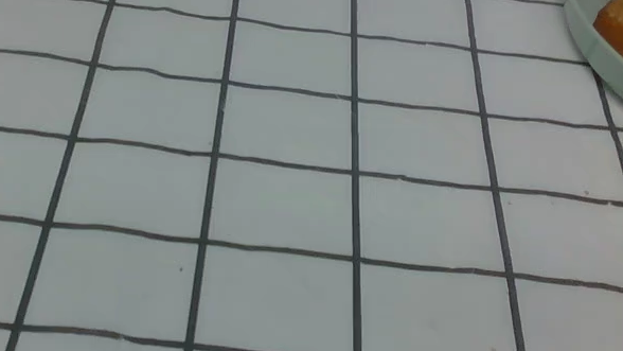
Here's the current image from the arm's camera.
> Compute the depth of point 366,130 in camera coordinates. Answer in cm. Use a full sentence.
The distance between the lens and point 366,130 is 33.9 cm.
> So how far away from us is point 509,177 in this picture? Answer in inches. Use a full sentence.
Relative to the camera, point 509,177 sits at a depth of 13.1 in.
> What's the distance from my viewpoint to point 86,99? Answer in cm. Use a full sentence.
Point 86,99 lies at roughly 32.8 cm from the camera.
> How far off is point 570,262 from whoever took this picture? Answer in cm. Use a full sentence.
Relative to the camera, point 570,262 sits at a depth of 30.7 cm.
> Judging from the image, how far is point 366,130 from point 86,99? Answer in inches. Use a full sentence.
Measured in 3D, the distance from point 366,130 to point 86,99 is 3.9 in.
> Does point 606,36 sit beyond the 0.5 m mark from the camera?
No.
